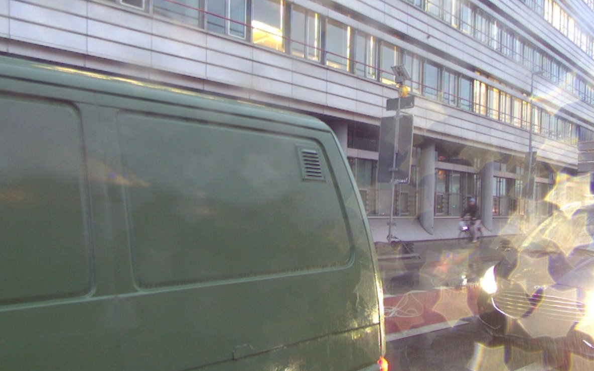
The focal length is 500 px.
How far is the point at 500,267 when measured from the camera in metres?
5.69

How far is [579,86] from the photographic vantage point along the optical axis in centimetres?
3438

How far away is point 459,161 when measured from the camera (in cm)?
2494

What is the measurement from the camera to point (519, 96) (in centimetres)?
2769

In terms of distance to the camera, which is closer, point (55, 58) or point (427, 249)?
point (55, 58)

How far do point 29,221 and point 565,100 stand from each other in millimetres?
35792

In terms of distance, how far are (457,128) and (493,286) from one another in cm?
1748

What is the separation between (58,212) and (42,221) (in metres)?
0.04

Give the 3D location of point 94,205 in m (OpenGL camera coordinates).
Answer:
(-0.57, -0.06, -1.39)

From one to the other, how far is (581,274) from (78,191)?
16.3 feet

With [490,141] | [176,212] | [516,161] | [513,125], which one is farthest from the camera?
[516,161]

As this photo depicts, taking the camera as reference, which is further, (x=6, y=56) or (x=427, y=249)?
(x=427, y=249)

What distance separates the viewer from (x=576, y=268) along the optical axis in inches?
200

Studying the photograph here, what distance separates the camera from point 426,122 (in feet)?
66.1

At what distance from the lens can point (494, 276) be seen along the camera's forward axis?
570 centimetres

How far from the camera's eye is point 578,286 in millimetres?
4860

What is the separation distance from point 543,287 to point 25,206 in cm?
496

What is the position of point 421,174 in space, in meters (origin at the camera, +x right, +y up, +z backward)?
(5.41, 0.45, -21.98)

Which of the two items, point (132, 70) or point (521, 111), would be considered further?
point (521, 111)

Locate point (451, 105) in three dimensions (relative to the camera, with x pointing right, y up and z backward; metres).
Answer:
(6.53, 3.21, -21.50)

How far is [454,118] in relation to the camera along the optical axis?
2172 centimetres

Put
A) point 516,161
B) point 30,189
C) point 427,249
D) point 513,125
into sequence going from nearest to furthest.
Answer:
point 30,189
point 427,249
point 513,125
point 516,161

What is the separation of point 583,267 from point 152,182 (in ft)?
16.4
